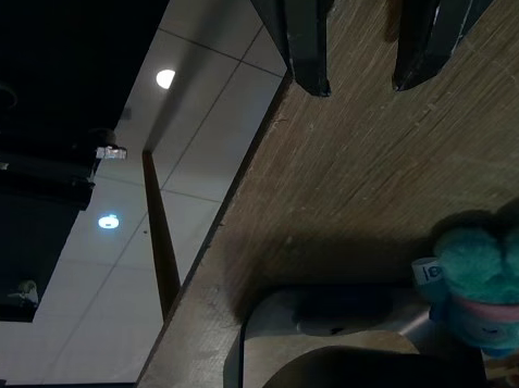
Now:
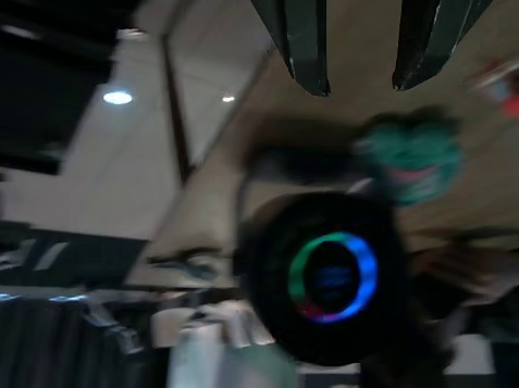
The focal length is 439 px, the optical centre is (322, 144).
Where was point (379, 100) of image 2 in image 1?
[454, 198]
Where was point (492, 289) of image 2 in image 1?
out of view
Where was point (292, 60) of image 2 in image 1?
on the gripper
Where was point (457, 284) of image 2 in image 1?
out of view
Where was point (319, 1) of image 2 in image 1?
on the gripper
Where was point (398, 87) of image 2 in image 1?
on the gripper
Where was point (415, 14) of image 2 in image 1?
on the gripper
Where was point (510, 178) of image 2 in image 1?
out of view
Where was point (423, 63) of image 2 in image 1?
on the gripper
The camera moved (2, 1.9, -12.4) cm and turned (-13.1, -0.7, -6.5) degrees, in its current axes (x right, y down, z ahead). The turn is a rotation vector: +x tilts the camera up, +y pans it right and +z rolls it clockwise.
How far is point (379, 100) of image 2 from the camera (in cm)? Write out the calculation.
Same point in image 1: (454, 198)
Lens distortion: small
Corrected for the turn = (454, 198) rotated by (13.1, 0.7, 6.5) degrees = (458, 112)
Shift in x = 458 - 379 = 79 px
Pixels from centre = 458 - 322 = 136 px
Depth = (focal length × move right - pixels from centre × move ahead) / shift = (439 × 2 - 136 × (-12.4)) / 79 = (878 - (-1686.4)) / 79 = 2564.4 / 79 = 32.5 cm
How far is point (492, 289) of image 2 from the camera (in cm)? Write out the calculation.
Same point in image 1: out of view, so can't triangulate
Estimated depth ≈ 67.7 cm
